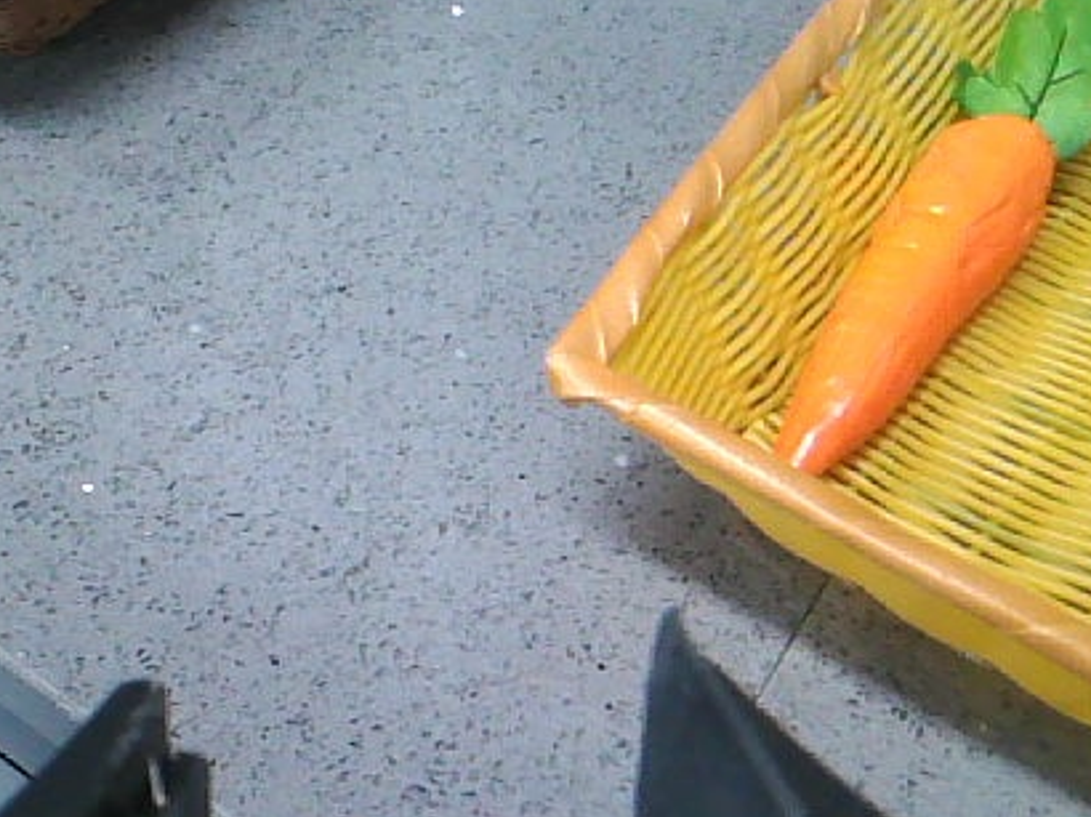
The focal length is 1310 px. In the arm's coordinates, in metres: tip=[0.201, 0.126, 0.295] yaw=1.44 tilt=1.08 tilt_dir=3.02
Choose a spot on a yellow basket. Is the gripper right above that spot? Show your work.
Yellow basket: pixel (1049, 506)
Where the gripper would land: below the picture
Offset right in the picture ~ 0.163 m
Offset up in the picture ~ 0.152 m
Picture right, in the arm's axes = (cos(yaw), sin(yaw)) = (cos(1.44), sin(1.44)) = (0.130, 0.991)
Picture up, in the arm's axes = (-sin(yaw), cos(yaw)) = (-0.991, 0.130)
Move = offset right * picture right + offset up * picture up = 0.163 * (0.130, 0.991) + 0.152 * (-0.991, 0.130) = (-0.129, 0.181) m
New position = tip + move = (0.201, 0.126) + (-0.129, 0.181) = (0.072, 0.307) m
Distance to move = sqrt((-0.129)**2 + 0.181**2) = 0.222 m
Lined up (within 0.02 m)? 0.222 >= 0.02, so no
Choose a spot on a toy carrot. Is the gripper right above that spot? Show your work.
Toy carrot: pixel (956, 227)
Where the gripper would land: below the picture
Offset right in the picture ~ 0.148 m
Offset up in the picture ~ 0.219 m
Picture right, in the arm's axes = (cos(yaw), sin(yaw)) = (cos(1.44), sin(1.44)) = (0.130, 0.991)
Picture up, in the arm's axes = (-sin(yaw), cos(yaw)) = (-0.991, 0.130)
Move = offset right * picture right + offset up * picture up = 0.148 * (0.130, 0.991) + 0.219 * (-0.991, 0.130) = (-0.198, 0.175) m
New position = tip + move = (0.201, 0.126) + (-0.198, 0.175) = (0.003, 0.301) m
Distance to move = sqrt((-0.198)**2 + 0.175**2) = 0.264 m
Lined up (within 0.02 m)? 0.264 >= 0.02, so no
